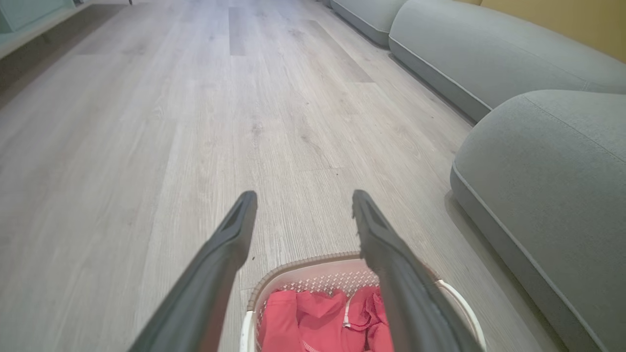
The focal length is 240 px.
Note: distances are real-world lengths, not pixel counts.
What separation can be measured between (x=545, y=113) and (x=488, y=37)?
72.9 centimetres

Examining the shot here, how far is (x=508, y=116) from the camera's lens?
1.680ft

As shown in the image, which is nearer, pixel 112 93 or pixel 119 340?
pixel 119 340

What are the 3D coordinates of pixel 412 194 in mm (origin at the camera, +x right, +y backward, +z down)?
(309, -723, 80)

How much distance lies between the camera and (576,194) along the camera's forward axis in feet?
1.275

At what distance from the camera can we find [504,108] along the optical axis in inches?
20.80

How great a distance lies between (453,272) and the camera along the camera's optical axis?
1.825ft

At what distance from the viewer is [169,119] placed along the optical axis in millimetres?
848

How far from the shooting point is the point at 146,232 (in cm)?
53.7

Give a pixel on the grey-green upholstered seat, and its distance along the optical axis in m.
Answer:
(547,165), 0.432 m

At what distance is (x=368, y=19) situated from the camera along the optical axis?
1.791 metres

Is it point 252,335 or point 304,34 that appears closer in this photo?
point 252,335

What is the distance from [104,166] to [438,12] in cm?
159.4

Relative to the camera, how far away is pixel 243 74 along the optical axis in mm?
1186

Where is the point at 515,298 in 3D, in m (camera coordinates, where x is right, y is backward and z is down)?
(0.472, -0.522, 0.300)

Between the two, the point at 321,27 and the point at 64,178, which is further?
the point at 321,27

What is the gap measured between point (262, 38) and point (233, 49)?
315 mm

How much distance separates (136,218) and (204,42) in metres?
1.282
